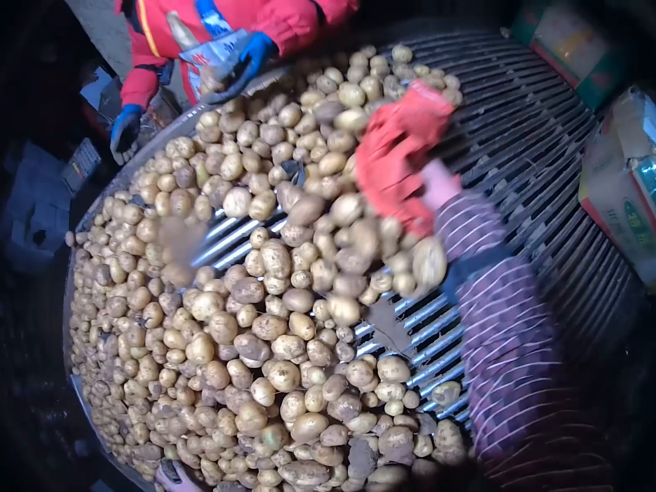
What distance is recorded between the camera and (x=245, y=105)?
0.432 metres

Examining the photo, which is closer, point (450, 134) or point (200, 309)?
point (200, 309)

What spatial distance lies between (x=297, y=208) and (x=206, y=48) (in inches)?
14.59

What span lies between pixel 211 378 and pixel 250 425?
0.305 ft

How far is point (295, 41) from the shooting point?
30.3 cm

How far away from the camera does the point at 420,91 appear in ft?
1.036

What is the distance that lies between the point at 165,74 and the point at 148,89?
68 mm

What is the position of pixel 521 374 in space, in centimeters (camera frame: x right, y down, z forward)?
(18.1, 12.7, 16.5)

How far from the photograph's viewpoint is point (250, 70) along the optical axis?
294mm

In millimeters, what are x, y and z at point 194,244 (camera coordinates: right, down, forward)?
(-260, -2, 439)

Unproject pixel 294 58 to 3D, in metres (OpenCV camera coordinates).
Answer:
(-0.080, -0.387, 0.414)

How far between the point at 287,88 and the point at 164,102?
2.875 ft

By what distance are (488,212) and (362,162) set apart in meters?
0.184

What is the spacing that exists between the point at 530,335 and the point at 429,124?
270 mm

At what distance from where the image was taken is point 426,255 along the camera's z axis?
31.1 centimetres

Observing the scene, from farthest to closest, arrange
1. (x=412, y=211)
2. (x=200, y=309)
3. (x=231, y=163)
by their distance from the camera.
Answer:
1. (x=231, y=163)
2. (x=200, y=309)
3. (x=412, y=211)

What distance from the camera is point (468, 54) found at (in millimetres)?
471

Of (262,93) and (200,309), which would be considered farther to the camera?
(262,93)

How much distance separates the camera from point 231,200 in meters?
0.410

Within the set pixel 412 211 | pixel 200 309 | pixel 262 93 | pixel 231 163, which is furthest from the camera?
pixel 262 93

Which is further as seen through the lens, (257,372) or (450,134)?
(450,134)

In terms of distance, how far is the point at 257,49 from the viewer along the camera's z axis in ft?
0.908

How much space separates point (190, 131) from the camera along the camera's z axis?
1.589 ft
